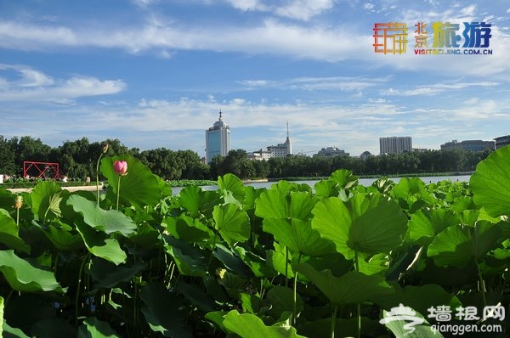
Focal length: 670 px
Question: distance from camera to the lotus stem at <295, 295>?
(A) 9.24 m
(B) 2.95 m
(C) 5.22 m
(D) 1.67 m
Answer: (B)

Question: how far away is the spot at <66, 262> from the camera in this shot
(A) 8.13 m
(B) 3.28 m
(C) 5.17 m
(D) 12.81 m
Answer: (B)

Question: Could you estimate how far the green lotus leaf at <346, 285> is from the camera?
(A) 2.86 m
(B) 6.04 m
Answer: (A)

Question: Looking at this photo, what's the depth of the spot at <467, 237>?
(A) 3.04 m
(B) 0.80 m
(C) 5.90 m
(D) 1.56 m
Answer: (A)

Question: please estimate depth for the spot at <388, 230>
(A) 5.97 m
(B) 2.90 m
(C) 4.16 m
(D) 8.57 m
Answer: (B)

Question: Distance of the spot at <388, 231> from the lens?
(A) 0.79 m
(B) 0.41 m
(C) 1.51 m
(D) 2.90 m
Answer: (D)

